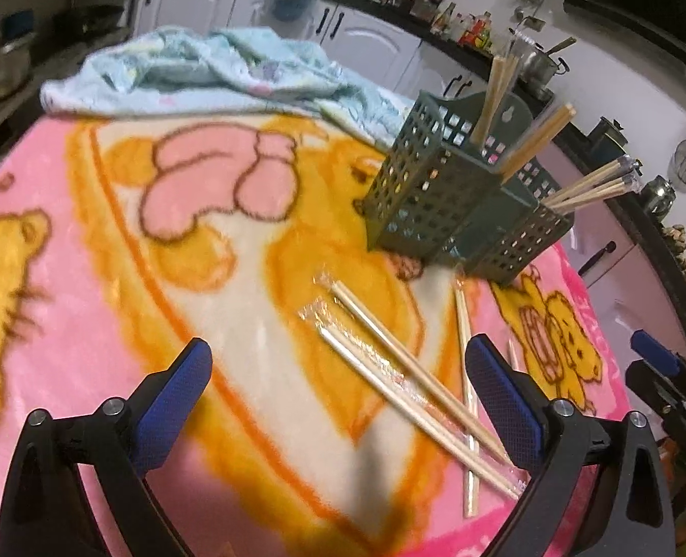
d(point (352, 306), the pink cartoon blanket at (80, 250)) (cm) = 19.2
spatial distance the crumpled light blue cloth at (213, 71) to the dark green perforated utensil holder at (456, 199) (cm) = 31.9
distance from camera to point (369, 89) (cm) = 41.5
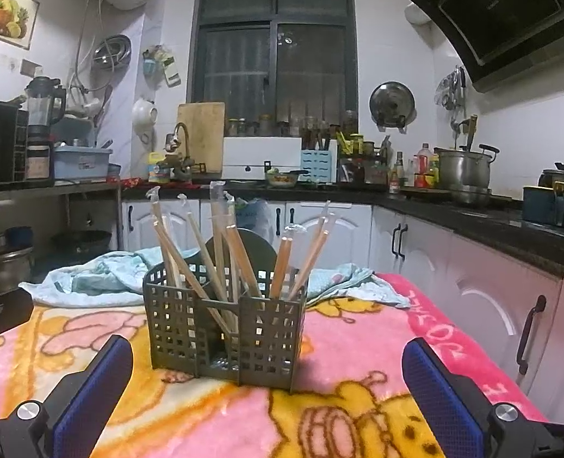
d(point (518, 222), point (280, 403)) (cm) = 52.0
spatial distance point (416, 124) to point (180, 85) (cm) = 158.9
distance from camera to point (438, 326) (cm) = 47.7
